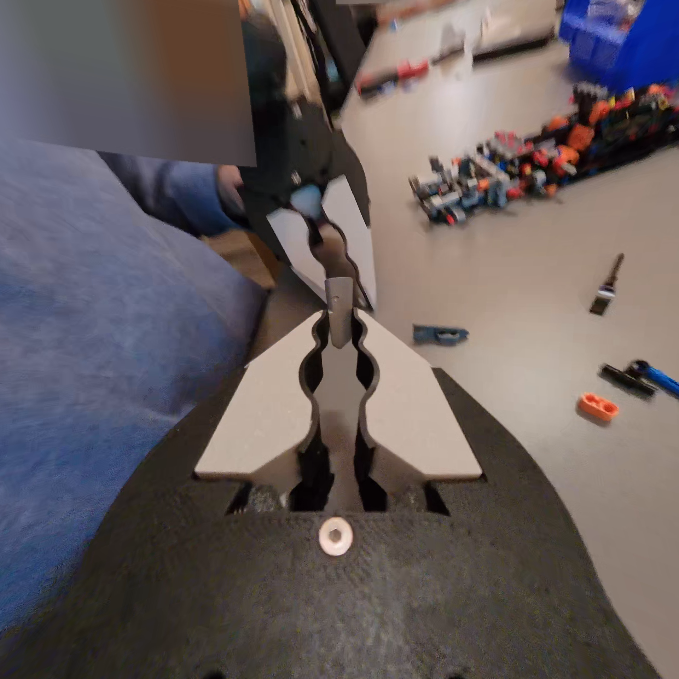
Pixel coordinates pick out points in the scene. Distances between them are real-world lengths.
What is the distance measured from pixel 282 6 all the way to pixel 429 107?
208.6 cm

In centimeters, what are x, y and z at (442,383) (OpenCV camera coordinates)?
(3.2, 1.4, 8.8)

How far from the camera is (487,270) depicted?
0.775ft

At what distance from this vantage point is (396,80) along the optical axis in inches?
25.79

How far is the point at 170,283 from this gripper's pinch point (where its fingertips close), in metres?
0.132

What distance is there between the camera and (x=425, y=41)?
845 millimetres

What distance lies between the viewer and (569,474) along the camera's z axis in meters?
0.142

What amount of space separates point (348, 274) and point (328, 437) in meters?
0.163

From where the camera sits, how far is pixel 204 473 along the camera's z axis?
0.207ft

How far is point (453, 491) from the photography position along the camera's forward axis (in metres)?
0.060

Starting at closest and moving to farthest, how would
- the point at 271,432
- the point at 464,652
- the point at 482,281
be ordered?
the point at 464,652, the point at 271,432, the point at 482,281

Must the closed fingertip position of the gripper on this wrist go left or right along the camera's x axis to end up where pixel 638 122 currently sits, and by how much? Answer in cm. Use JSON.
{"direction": "right", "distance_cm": 26.6}

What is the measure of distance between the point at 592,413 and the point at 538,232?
16.4 cm

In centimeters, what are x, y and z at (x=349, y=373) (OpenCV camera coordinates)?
(0.7, 2.6, 21.5)

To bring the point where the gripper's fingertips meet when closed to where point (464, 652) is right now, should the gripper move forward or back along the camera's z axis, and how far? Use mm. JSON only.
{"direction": "back", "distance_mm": 114}

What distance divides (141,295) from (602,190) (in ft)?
1.247

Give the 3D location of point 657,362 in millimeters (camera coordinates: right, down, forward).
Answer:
(178, 13, 160)

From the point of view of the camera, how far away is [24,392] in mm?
123

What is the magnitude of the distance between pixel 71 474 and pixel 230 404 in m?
0.111

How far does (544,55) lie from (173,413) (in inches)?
30.22

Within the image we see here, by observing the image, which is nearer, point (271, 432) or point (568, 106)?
point (271, 432)

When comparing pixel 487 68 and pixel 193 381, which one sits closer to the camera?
pixel 193 381

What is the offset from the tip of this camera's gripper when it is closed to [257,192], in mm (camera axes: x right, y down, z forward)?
(-62, -95, 62)

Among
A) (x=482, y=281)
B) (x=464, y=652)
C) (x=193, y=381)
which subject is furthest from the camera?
(x=482, y=281)

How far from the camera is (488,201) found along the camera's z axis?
28.2cm

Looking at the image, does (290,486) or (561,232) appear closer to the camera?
(290,486)

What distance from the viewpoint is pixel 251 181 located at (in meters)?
0.209
